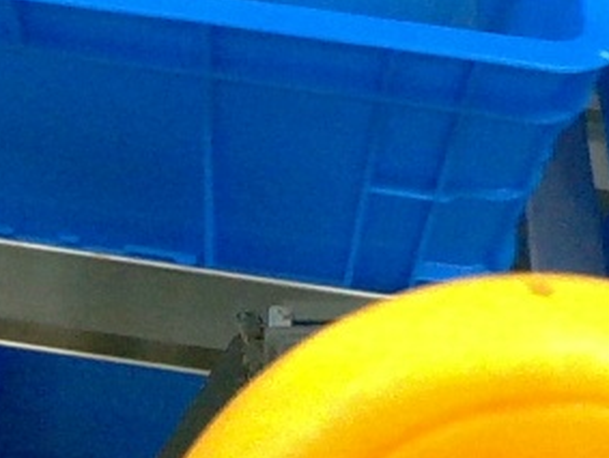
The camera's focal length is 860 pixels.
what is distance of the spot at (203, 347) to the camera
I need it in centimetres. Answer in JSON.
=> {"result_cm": 42.5}
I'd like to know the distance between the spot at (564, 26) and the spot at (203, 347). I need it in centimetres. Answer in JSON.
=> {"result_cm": 22.4}
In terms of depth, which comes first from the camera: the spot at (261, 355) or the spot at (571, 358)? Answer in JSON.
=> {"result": "spot at (571, 358)"}
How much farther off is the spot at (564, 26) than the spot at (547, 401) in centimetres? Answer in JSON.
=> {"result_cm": 25.6}
